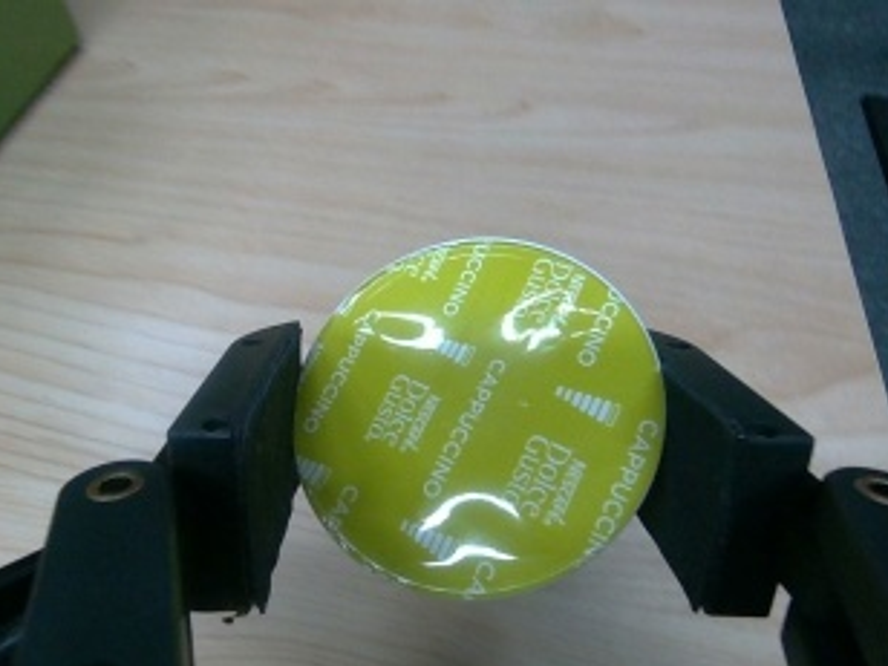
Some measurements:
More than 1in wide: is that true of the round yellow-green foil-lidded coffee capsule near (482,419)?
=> Yes
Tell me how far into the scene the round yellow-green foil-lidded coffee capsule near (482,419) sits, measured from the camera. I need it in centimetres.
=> 8.6cm
